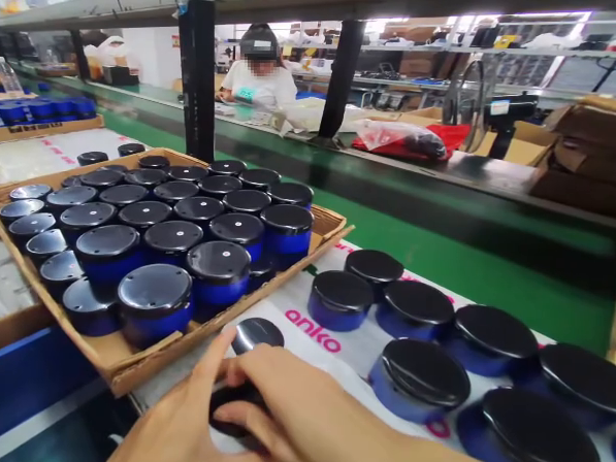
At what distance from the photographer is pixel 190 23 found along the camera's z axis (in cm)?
38.8

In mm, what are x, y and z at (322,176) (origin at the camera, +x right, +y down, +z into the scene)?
(44, -213, 965)

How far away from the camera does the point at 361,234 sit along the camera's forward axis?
0.559 metres

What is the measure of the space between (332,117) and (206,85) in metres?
0.449

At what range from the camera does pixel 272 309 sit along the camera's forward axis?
14.18 inches

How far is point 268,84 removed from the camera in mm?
1406

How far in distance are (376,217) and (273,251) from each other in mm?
314

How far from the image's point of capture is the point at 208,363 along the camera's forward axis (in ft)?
0.796

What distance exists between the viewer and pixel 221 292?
0.306 m

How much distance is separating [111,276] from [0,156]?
28.25 inches

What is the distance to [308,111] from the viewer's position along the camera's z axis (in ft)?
3.205

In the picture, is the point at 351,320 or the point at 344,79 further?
the point at 344,79

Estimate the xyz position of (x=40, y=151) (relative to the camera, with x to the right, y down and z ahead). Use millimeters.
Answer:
(-676, -257, 669)

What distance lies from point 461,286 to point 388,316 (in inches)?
6.16

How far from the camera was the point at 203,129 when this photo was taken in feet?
1.723

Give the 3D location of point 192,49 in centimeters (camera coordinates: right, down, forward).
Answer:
(-17.1, -36.6, 41.3)

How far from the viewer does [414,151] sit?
867 mm

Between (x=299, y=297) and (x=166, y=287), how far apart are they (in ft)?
0.573

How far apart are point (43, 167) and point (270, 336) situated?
0.681m
